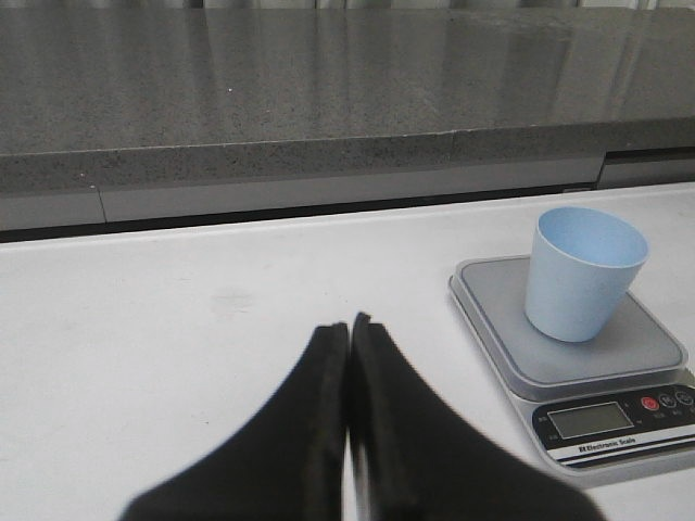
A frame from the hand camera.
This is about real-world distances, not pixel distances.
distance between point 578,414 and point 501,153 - 13 inches
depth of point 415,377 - 4 inches
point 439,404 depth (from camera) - 3 inches
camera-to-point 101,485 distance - 13 inches
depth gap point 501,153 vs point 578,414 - 9 inches
